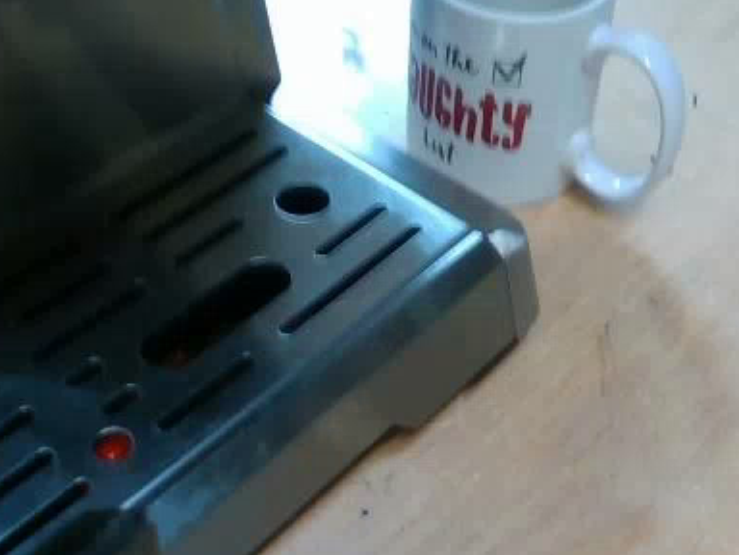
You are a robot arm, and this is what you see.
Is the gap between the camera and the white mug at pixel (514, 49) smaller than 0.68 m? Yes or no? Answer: yes
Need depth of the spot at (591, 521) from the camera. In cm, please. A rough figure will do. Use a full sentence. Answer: Along the camera's viewing axis, the spot at (591, 521) is 38 cm out.
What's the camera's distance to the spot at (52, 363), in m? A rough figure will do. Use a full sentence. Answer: The spot at (52, 363) appears at a camera distance of 0.35 m.
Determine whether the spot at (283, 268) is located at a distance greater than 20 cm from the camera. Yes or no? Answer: yes
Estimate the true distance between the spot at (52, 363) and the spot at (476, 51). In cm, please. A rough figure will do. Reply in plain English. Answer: Straight-line distance, the spot at (52, 363) to the spot at (476, 51): 19 cm.
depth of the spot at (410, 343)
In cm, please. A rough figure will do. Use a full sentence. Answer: The spot at (410, 343) is at a depth of 37 cm.
